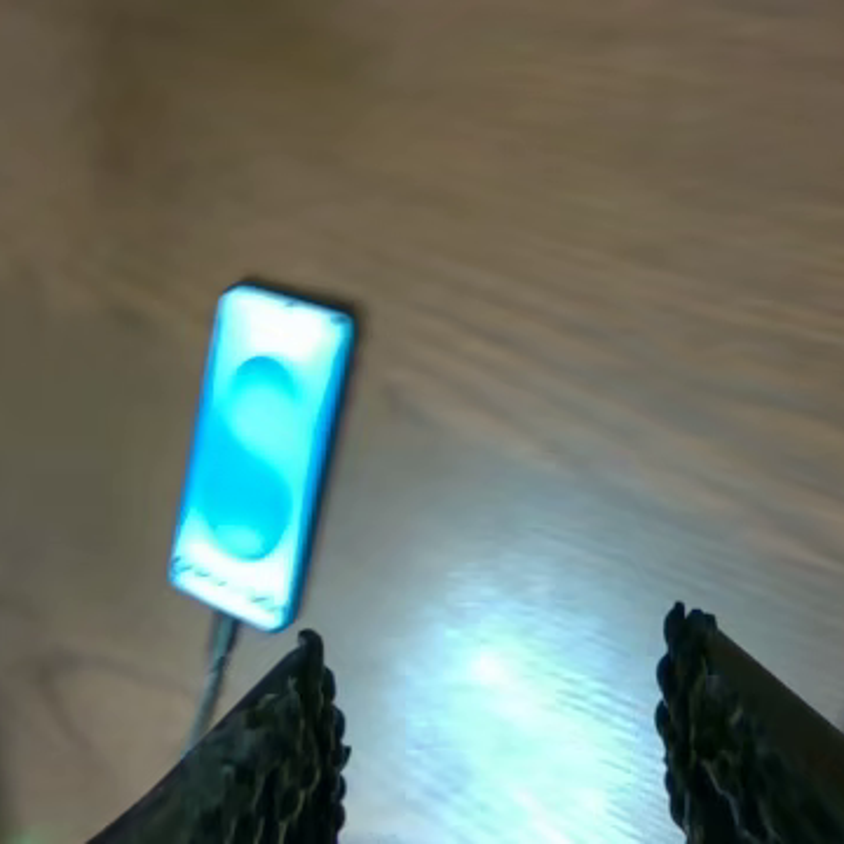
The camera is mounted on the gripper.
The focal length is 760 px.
To center on the phone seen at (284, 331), the arm must translate left.
